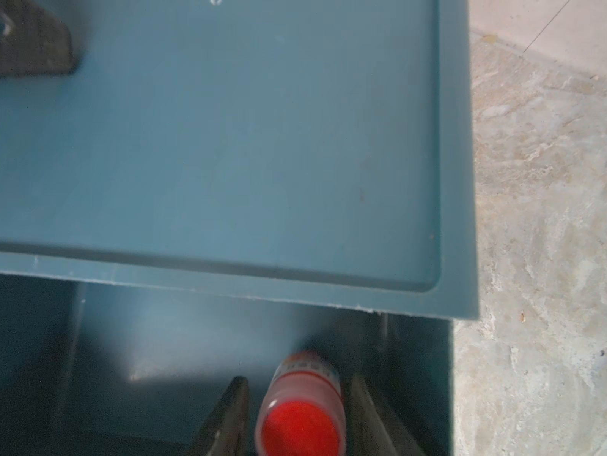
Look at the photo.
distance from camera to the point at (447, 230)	7 cm
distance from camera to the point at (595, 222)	30 cm
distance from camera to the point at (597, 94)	33 cm
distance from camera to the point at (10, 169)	9 cm
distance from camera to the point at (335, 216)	8 cm
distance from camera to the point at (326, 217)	8 cm
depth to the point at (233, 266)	8 cm
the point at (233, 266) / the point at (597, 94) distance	50 cm
